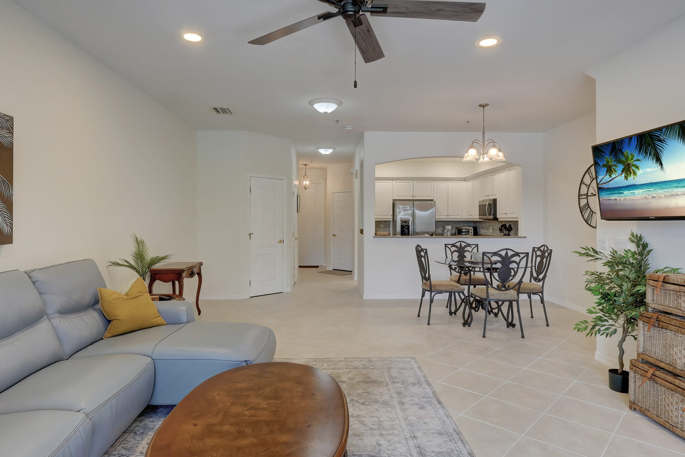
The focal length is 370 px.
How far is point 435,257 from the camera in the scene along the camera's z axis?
6.17m

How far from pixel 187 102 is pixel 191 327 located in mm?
3021

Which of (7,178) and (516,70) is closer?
(7,178)

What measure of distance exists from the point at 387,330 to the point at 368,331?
24cm

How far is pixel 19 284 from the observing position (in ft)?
7.00

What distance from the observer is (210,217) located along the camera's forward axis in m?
6.06

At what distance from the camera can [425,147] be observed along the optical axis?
615 centimetres

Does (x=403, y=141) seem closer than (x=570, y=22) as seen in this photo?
No

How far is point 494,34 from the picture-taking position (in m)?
2.88

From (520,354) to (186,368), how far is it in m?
3.07

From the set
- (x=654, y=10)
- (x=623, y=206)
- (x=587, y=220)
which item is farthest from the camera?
(x=587, y=220)

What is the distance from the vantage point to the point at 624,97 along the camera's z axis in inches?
124

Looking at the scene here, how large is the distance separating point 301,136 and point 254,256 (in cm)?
224

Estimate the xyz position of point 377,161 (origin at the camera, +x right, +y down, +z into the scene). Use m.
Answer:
(0.57, -1.11, 6.11)

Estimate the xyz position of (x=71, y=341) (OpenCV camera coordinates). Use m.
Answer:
(-1.73, 0.72, 2.37)

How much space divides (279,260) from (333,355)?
3.43 metres

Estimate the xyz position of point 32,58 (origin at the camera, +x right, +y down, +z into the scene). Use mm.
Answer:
(-2230, -1220, 2614)

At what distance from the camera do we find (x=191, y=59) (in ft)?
10.9

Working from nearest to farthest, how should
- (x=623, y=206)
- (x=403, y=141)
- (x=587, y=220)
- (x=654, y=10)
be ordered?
(x=654, y=10) → (x=623, y=206) → (x=587, y=220) → (x=403, y=141)

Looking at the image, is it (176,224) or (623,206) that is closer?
(623,206)

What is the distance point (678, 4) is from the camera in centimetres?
251

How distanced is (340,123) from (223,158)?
205 cm

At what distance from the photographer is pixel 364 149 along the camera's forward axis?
6.10 metres
